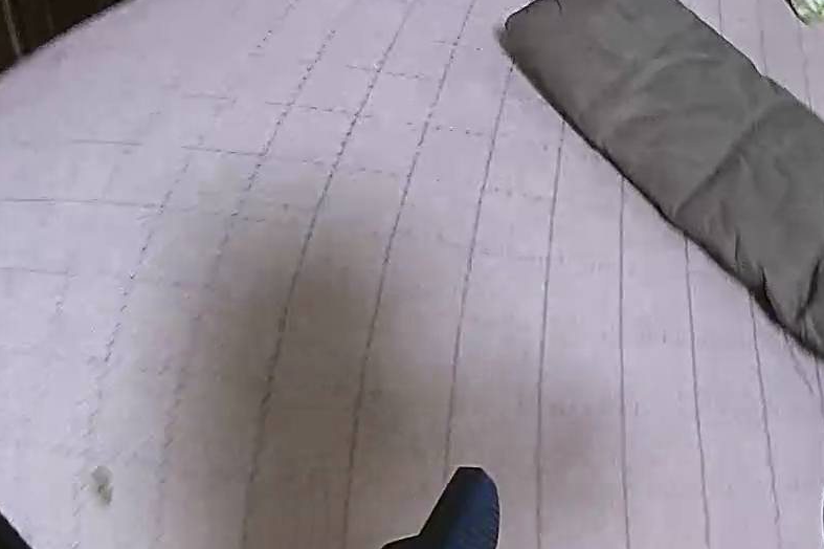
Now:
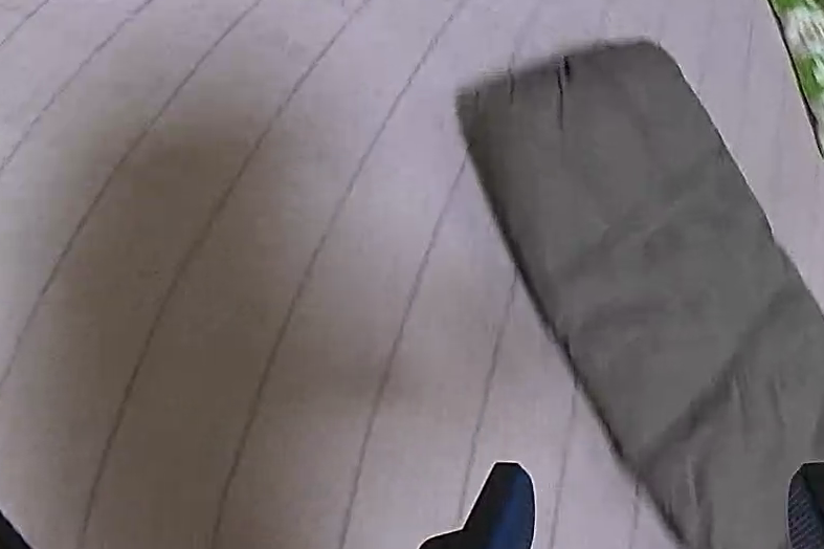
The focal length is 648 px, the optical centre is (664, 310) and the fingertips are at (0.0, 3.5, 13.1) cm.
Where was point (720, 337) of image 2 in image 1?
[722, 130]
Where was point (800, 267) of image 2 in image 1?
[796, 95]
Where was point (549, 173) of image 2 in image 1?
[568, 55]
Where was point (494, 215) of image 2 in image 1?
[539, 92]
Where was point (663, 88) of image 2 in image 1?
out of view
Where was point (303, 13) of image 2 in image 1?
[378, 13]
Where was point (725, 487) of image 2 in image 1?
[749, 224]
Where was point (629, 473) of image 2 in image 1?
[674, 225]
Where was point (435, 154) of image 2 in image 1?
[489, 70]
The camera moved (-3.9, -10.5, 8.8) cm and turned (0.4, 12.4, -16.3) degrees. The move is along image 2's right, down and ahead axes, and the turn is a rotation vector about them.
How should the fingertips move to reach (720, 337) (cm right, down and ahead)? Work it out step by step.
Same point in image 1: (722, 130)
Lens distortion: small
Corrected for the turn = (722, 130) rotated by (-0.4, -12.4, 16.3) degrees = (631, 139)
Disparity in y = 139 - 337 = -198 px
Pixels from centre = 139 - 310 = -171 px
Depth = (focal length · move down - pixels from centre · move ahead) / disparity = (648 · (-10.5) - (-171) · 8.8) / (-198) = (-6804 - (-1504.8)) / (-198) = -5299.2 / (-198) = 26.8 cm
Right of the camera = (x - centre x) · depth / focal length = (720 - 664) · 26.8 / 648 = 2.3 cm
Down from the camera = (y - centre y) · depth / focal length = (337 - 310) · 26.8 / 648 = 1.1 cm
From the fingertips = (right, down, depth) - fingertips = (2.3, 1.1, 26.8) - (0.0, 3.5, 13.1) = (2.3, -2.4, 13.7) cm
Would the fingertips close on that exact spot? no
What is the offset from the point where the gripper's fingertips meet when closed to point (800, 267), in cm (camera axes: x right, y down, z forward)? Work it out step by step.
Same point in image 1: (796, 95)
Lens distortion: too large to triangulate
Depth ≈ 34.0 cm
Right of the camera ≈ 7.3 cm
Down from the camera ≈ -2.3 cm
From the fingertips = (right, down, depth) - fingertips = (7.3, -2.3, 34.0) - (0.0, 3.5, 13.1) = (7.3, -5.8, 20.9) cm
Would the fingertips close on that exact spot? no
